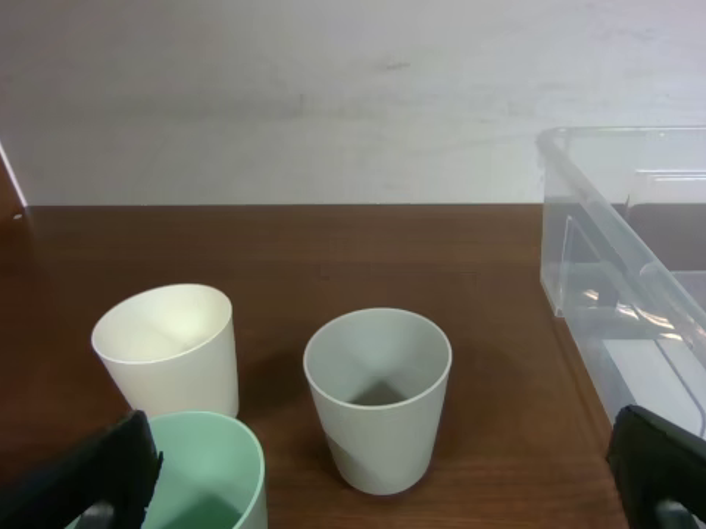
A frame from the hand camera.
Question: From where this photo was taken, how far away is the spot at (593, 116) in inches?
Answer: 21.4 inches

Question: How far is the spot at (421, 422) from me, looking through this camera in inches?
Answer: 9.1 inches

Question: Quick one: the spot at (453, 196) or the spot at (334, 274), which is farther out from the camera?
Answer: the spot at (453, 196)

